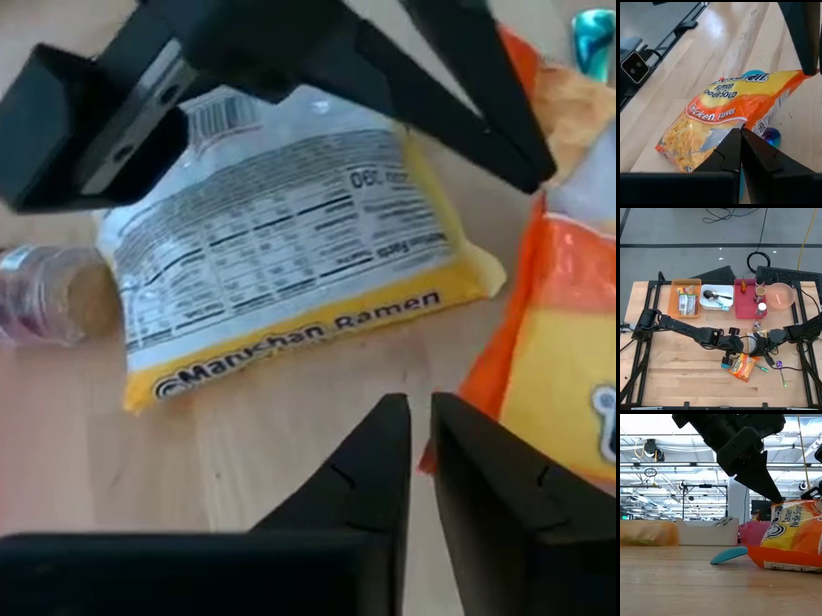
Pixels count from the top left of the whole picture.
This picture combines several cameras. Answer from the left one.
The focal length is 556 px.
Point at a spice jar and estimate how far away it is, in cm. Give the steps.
Pixel: (26, 294)
Edges: (29, 245), (29, 342)
Apparent size = 342 - 245 = 97 px
Real size ≈ 3.8 cm
Depth = focal length * real size / apparent size = 556 * 3.8 / 97 = 21.8 cm
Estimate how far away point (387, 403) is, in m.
0.101
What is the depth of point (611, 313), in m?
0.117
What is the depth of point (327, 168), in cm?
18.3
